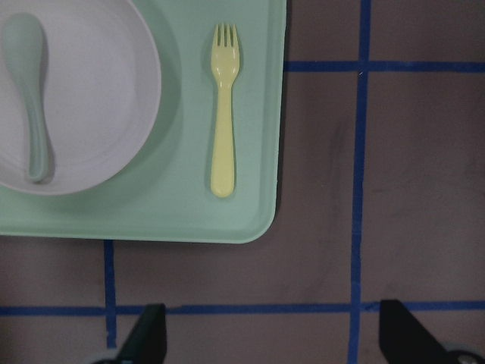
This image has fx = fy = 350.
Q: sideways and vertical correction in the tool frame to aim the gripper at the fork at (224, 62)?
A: The alignment correction needed for the fork at (224, 62) in the gripper frame is 3.1 centimeters to the left and 15.0 centimeters up.
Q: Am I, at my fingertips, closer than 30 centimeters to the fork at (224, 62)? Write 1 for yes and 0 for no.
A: 1
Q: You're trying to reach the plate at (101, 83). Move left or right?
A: For the plate at (101, 83), it's left.
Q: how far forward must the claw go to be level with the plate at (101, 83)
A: Roughly 18.1 centimeters ahead of the tips.
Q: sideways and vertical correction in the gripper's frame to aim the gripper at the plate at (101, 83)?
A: The alignment correction needed for the plate at (101, 83) in gripper coordinates is 14.6 centimeters to the left and 13.3 centimeters up.
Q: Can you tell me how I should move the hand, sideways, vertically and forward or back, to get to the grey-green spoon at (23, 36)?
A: Move 21.0 centimeters to the left, 17.2 centimeters up and 16.7 centimeters forward.
